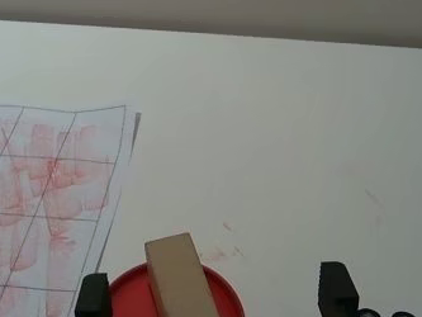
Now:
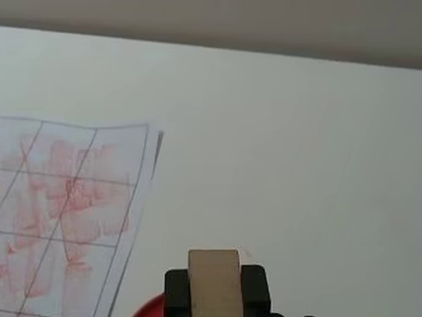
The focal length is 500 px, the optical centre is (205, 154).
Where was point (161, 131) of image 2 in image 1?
[138, 112]
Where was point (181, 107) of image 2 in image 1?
[157, 88]
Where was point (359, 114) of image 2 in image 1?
[328, 89]
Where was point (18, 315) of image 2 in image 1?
[4, 287]
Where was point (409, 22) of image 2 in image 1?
[375, 0]
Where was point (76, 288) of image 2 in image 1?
[60, 260]
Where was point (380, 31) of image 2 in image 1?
[347, 10]
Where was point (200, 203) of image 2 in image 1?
[178, 177]
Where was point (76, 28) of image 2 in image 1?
[53, 19]
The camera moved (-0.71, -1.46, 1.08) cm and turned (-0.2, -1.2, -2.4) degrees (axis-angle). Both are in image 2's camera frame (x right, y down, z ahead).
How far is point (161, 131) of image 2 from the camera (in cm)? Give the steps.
Same point in image 1: (138, 112)
Lens distortion: small
Without the rotation = (138, 112) rotated by (0.2, 1.2, 2.4) degrees = (150, 108)
Disparity in y = 108 − 131 = -23 px
Pixels from centre = 108 − 154 = -46 px
Depth = (focal length × move down − pixels from centre × move ahead) ÷ disparity = (500 × (-1.46) − (-46) × 1.08) ÷ (-23) = (-730 − (-49.68)) ÷ (-23) = -680.32 ÷ (-23) = 29.6 cm
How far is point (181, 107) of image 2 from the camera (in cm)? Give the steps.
Same point in image 1: (157, 88)
Lens distortion: small
Without the rotation = (157, 88) rotated by (0.2, 1.2, 2.4) degrees = (170, 85)
Disparity in y = 85 − 107 = -22 px
Pixels from centre = 85 − 154 = -69 px
Depth = (focal length × move down − pixels from centre × move ahead) ÷ disparity = (500 × (-1.46) − (-69) × 1.08) ÷ (-22) = (-730 − (-74.52)) ÷ (-22) = -655.48 ÷ (-22) = 29.8 cm
